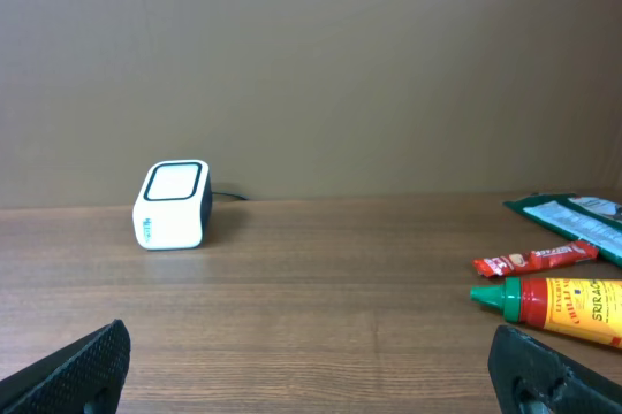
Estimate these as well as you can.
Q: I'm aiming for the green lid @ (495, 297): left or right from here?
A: Looks like right.
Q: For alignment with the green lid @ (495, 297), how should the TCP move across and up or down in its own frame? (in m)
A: You'd move 0.178m right and 0.158m down.
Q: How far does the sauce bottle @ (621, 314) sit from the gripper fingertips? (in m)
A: 0.337m away.
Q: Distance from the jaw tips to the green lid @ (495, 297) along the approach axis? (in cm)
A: Approx. 21.9cm.
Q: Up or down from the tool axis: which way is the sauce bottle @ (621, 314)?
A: Go down.
